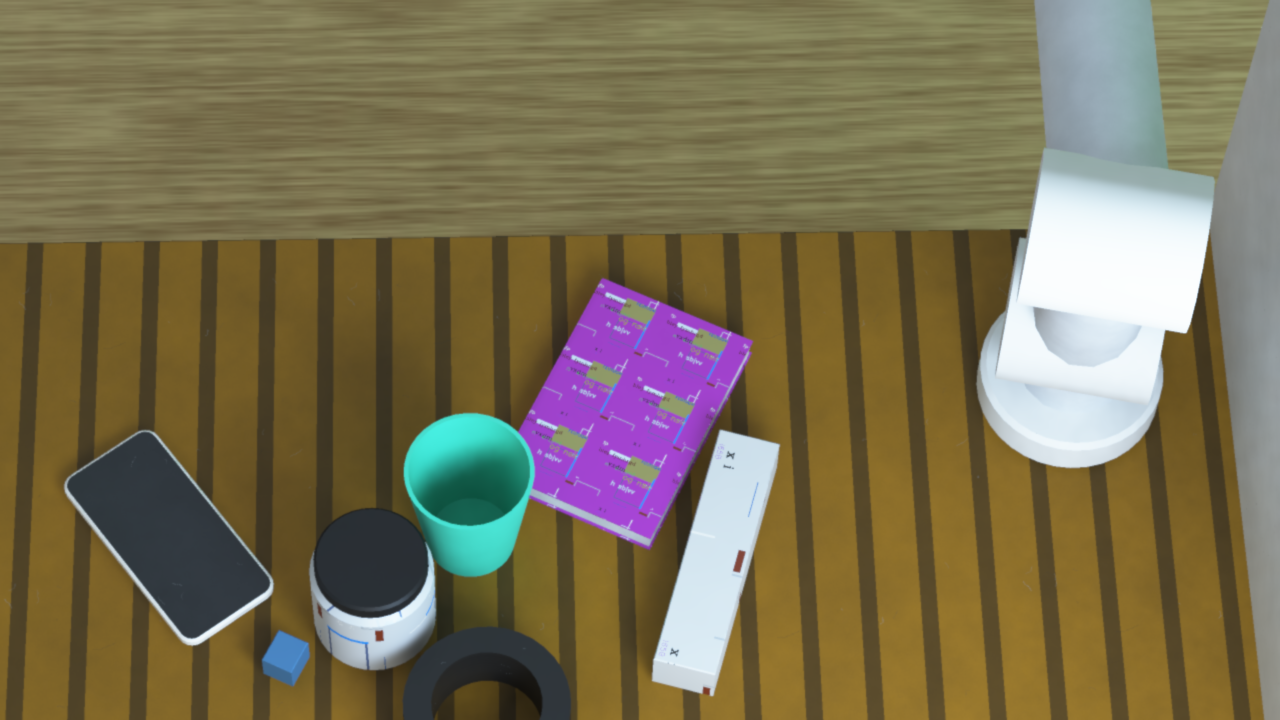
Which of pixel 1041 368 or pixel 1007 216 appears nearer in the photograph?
pixel 1041 368

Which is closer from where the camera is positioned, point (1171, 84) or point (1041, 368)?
point (1041, 368)

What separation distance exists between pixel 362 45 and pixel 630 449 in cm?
111.2

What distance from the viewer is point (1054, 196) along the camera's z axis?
2.56m

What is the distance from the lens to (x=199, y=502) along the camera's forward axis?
2.91 meters

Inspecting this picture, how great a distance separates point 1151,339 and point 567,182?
1.13 m

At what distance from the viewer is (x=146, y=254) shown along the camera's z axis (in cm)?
301.3

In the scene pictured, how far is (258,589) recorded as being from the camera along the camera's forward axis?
287.7 centimetres

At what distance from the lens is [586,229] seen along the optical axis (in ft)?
12.64

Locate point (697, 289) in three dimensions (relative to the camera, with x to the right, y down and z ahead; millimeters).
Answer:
(42, -52, 3010)

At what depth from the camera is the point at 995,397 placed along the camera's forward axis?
2934mm

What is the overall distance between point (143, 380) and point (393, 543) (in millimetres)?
275

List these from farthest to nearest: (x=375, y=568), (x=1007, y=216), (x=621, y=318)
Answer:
(x=1007, y=216) → (x=621, y=318) → (x=375, y=568)

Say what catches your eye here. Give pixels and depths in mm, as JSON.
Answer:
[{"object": "phone", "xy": [169, 537], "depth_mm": 2894}, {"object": "cup", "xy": [469, 490], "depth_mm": 2912}]

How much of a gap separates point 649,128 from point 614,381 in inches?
38.76

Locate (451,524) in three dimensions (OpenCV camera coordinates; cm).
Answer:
(-12.8, 11.2, 280.0)

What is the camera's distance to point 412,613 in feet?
9.18

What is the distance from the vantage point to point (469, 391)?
9.728 ft
